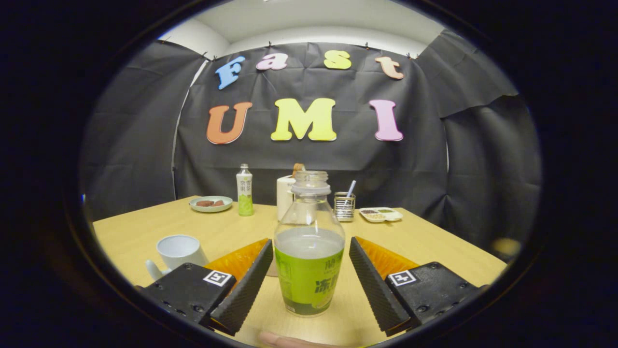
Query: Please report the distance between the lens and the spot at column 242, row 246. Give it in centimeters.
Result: 29.6 cm.
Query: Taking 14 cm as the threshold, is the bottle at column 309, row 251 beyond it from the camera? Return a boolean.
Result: False
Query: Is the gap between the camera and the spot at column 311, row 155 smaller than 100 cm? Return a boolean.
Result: True
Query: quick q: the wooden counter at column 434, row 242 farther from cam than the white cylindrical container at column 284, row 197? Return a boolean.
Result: False
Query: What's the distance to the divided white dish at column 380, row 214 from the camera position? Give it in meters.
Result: 0.542 m.
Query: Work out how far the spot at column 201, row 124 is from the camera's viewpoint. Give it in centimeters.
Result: 74.6 cm.
